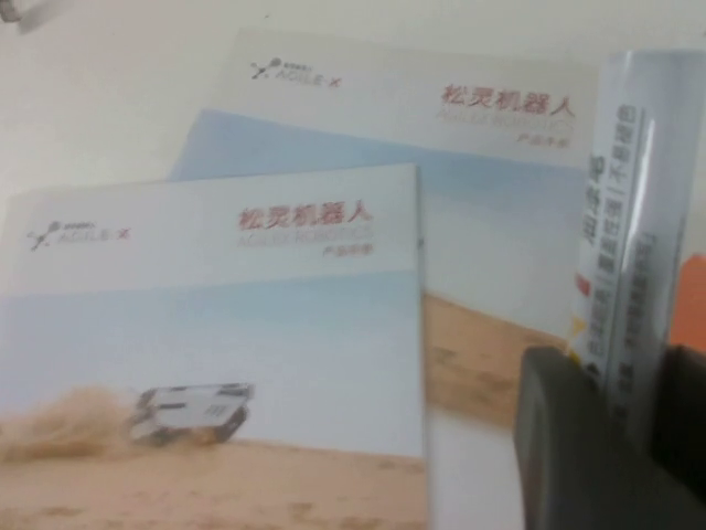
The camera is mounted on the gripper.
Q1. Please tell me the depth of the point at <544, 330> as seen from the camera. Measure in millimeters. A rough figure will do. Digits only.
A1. 292

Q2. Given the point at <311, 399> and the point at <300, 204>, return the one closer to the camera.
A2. point at <311, 399>

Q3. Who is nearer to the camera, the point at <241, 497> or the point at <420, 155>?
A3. point at <241, 497>

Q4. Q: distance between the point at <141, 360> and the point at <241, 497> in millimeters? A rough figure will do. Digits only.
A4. 81

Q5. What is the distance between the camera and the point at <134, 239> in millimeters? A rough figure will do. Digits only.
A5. 344

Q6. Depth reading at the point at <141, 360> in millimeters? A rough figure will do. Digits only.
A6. 309

